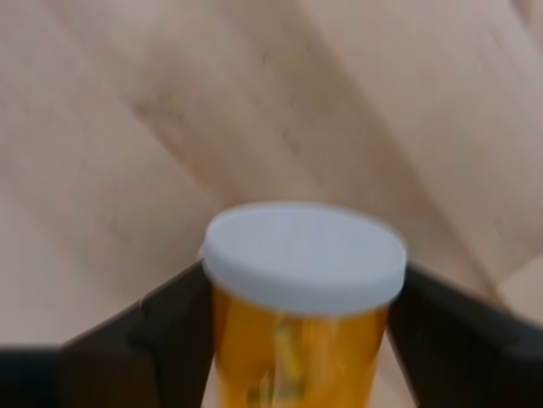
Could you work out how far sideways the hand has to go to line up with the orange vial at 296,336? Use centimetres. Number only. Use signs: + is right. -0.5
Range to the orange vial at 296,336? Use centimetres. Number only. 7.4
